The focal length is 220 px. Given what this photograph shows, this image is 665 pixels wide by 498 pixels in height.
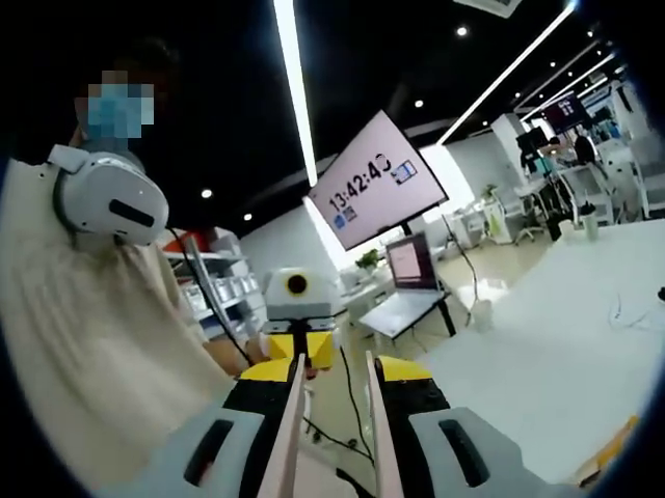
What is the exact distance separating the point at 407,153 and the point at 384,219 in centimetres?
28.0

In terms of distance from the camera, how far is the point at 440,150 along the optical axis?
4.615 m

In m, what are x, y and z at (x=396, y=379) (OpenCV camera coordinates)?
(0.025, 0.051, 0.080)

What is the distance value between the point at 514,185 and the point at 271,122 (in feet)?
19.263

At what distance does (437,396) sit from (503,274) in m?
3.031

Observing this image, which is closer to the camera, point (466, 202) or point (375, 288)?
point (375, 288)

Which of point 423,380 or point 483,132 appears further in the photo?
point 483,132

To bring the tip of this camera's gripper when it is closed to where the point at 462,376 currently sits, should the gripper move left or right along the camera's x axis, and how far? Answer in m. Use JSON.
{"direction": "right", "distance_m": 0.307}

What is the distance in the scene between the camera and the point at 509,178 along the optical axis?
421.9cm

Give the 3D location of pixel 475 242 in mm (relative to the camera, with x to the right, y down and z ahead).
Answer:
(2923, -319, 3960)

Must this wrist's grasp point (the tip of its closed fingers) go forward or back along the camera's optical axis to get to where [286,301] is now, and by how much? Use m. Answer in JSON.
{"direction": "forward", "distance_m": 0.126}

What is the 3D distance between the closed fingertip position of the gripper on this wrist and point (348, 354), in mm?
2768

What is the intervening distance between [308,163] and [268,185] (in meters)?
1.053

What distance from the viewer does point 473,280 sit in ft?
8.824

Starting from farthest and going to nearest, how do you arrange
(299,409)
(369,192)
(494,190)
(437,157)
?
(437,157)
(494,190)
(369,192)
(299,409)

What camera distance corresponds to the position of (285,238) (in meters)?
4.642

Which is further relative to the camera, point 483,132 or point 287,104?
point 483,132

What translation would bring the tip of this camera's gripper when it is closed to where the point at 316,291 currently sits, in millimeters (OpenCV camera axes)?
(-35, -15, 135)

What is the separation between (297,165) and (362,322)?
323.6cm

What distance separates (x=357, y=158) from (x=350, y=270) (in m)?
2.258

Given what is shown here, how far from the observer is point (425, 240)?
753mm

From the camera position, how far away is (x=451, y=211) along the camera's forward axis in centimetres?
454.3

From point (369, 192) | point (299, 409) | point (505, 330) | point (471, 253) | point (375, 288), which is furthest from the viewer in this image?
point (471, 253)

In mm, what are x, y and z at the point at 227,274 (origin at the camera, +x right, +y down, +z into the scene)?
(-1691, 264, 3120)

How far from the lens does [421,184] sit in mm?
626

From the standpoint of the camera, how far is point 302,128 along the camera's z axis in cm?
206.5

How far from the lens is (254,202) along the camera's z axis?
379.8 cm
